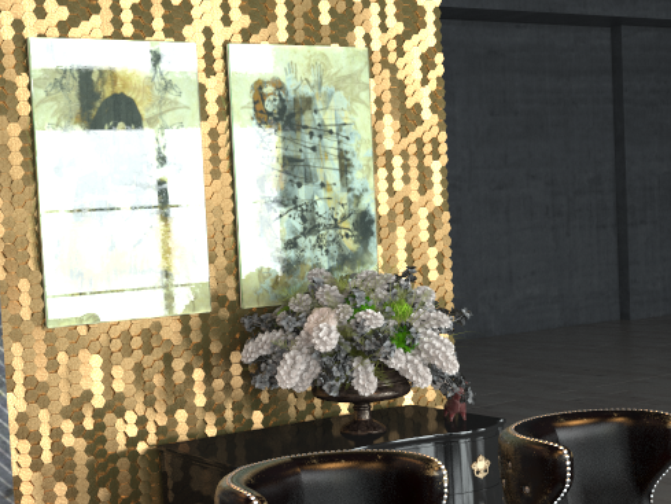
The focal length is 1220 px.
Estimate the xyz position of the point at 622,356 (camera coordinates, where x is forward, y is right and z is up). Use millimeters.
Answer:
(12637, 2894, -1067)

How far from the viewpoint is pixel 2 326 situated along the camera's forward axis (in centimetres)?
410

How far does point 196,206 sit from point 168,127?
1.10ft

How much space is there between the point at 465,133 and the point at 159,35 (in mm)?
10381

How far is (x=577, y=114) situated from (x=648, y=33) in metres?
1.59

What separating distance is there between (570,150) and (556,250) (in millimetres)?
1299

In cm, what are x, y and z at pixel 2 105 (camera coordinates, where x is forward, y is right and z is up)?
(438, -122, 54)

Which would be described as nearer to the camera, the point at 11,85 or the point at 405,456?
the point at 405,456

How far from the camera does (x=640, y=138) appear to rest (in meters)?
16.5

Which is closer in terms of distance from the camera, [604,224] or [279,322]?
[279,322]

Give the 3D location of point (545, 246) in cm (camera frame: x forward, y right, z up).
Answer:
(1569, 263, 6)

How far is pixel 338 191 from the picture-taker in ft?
17.2

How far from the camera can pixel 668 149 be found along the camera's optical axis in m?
16.8

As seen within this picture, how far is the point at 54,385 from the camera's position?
4495mm

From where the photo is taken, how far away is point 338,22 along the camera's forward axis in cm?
530

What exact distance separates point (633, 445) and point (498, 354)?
34.1ft

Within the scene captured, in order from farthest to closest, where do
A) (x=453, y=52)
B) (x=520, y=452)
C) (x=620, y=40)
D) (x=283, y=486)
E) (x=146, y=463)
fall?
(x=620, y=40) > (x=453, y=52) > (x=146, y=463) > (x=520, y=452) > (x=283, y=486)

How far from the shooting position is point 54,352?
4.49m

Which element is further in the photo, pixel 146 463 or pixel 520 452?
pixel 146 463

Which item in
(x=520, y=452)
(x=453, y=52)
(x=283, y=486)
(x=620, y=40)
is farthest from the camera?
(x=620, y=40)

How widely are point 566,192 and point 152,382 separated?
11.8 m

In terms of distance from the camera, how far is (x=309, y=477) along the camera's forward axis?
2488 mm

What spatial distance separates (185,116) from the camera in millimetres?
4805
